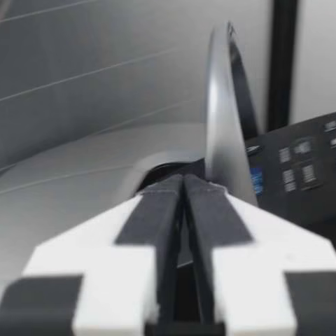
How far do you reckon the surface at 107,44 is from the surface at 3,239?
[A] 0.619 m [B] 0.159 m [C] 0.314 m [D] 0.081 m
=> [B]
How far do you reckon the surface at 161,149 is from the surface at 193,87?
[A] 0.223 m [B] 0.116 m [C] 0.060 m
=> [B]
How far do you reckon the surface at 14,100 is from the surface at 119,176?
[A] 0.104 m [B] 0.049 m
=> [A]
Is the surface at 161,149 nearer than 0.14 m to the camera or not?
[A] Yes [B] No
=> [B]
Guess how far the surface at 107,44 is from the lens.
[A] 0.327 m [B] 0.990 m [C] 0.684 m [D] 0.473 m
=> [A]
